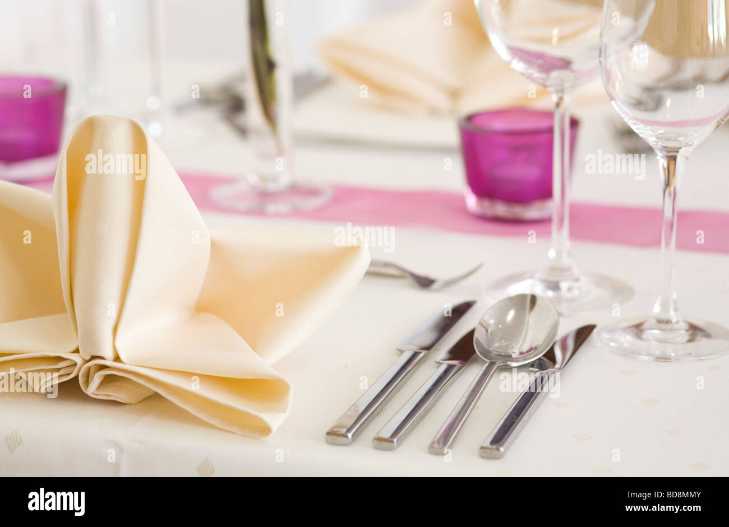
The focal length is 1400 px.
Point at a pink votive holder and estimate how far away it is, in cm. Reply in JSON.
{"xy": [510, 163], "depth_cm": 87.1}
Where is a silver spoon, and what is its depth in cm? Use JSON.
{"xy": [501, 349], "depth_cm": 63.7}
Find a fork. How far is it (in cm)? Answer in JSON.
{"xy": [415, 277], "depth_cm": 74.8}
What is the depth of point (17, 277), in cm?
65.5
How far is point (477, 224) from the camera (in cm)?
87.8
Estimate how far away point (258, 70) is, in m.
0.947
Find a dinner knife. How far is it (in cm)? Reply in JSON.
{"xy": [395, 373], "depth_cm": 61.9}
